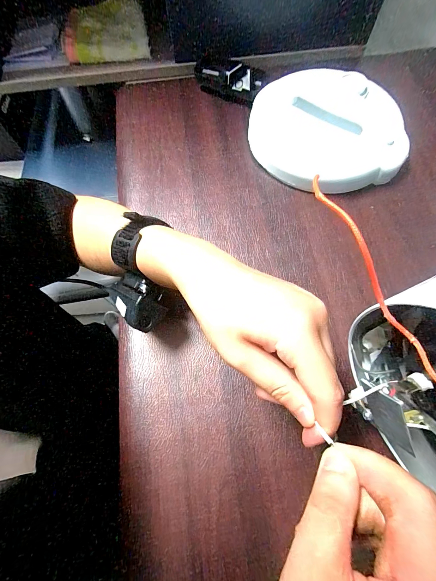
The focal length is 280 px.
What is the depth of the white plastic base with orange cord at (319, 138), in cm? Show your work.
Endpoints: (248, 136), (409, 137)
Physical size ≈ 21.9 cm
Size in the image = √((409 − 248)² + (137 − 136)²) = 161 px
Depth = focal length × physical size ÷ size in the image = 280 × 21.9 ÷ 161 = 38.1 cm
